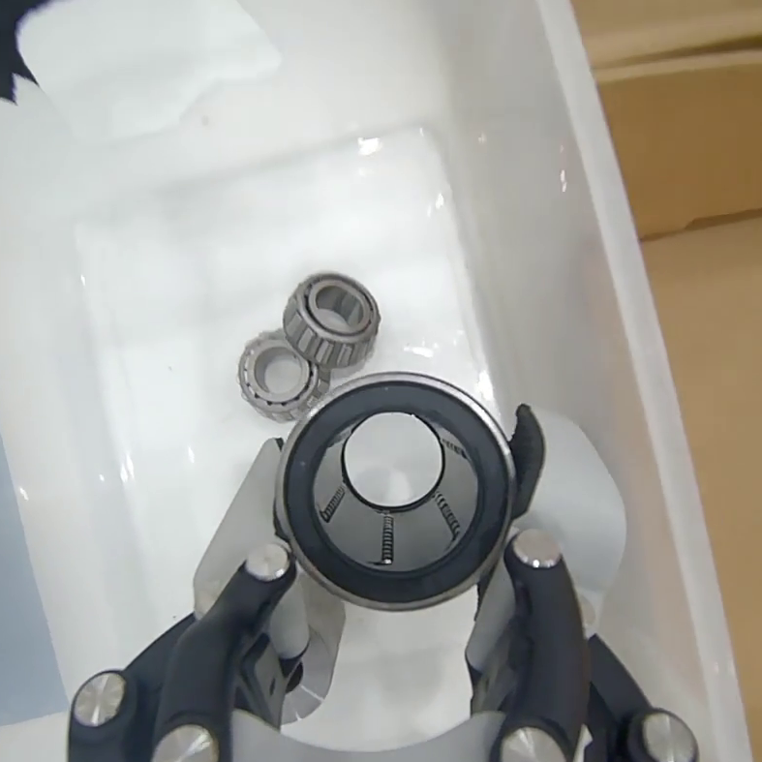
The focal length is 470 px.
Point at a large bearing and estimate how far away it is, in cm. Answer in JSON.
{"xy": [333, 312], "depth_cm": 18.2}
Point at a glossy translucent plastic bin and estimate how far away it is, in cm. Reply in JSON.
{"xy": [62, 269], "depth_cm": 20.2}
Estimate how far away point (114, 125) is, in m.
0.161
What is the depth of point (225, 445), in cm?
20.1
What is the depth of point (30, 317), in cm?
20.2
